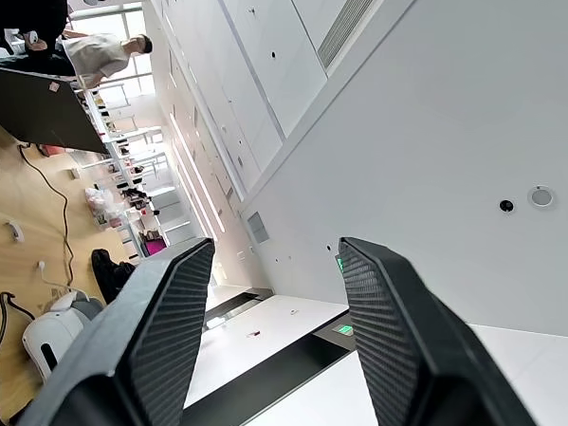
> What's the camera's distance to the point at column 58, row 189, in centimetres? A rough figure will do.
Estimated at 98 centimetres.
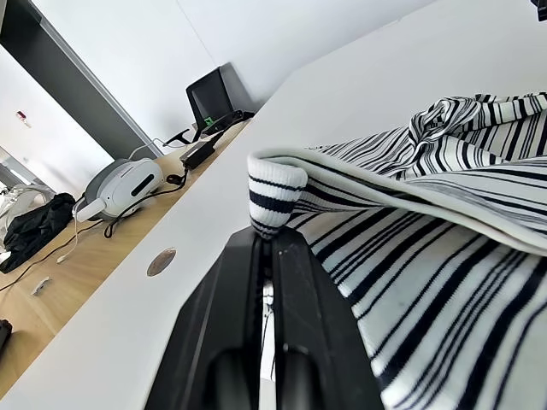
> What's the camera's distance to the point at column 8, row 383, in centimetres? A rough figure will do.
Estimated at 33 centimetres.
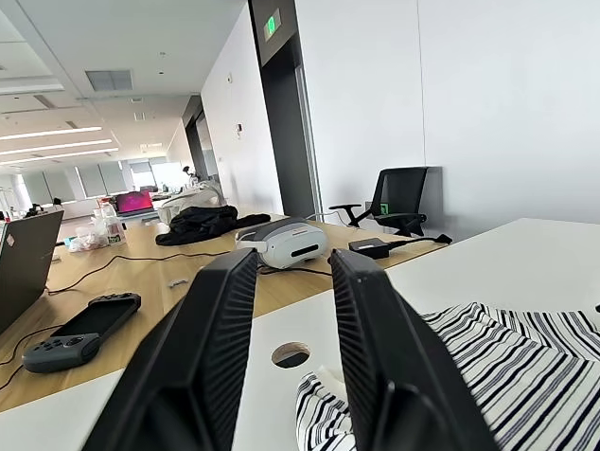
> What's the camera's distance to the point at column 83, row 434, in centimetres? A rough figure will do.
Estimated at 27 centimetres.
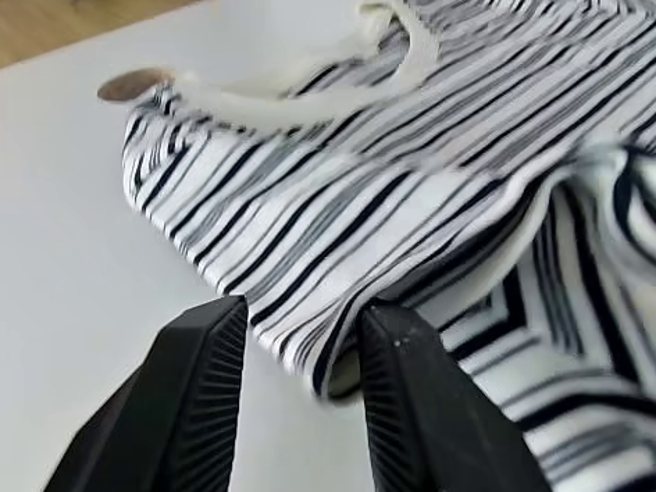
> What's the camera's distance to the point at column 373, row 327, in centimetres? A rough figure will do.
Estimated at 8 centimetres.
